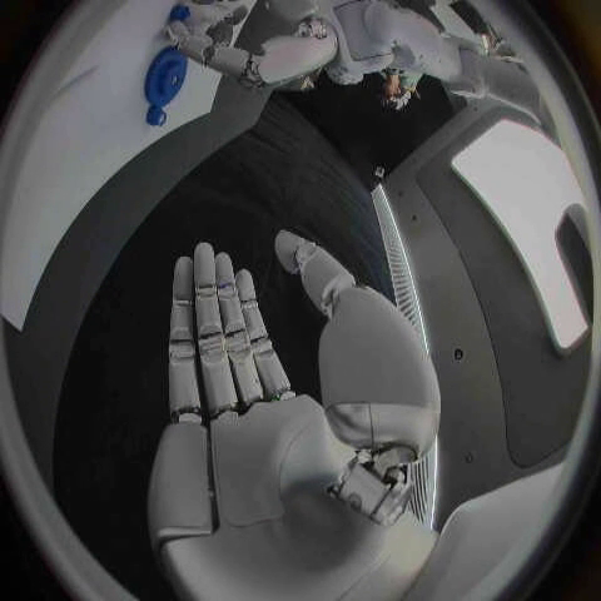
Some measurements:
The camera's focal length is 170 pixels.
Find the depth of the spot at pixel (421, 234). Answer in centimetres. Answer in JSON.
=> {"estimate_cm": 175.4}
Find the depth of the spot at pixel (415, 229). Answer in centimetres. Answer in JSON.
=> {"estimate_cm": 186.4}
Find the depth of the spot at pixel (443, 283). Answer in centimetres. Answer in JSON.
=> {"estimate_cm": 136.0}
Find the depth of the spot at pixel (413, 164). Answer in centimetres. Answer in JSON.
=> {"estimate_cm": 209.5}
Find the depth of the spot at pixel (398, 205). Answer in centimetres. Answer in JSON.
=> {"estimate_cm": 223.7}
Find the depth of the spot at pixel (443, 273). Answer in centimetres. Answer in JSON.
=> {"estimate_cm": 138.3}
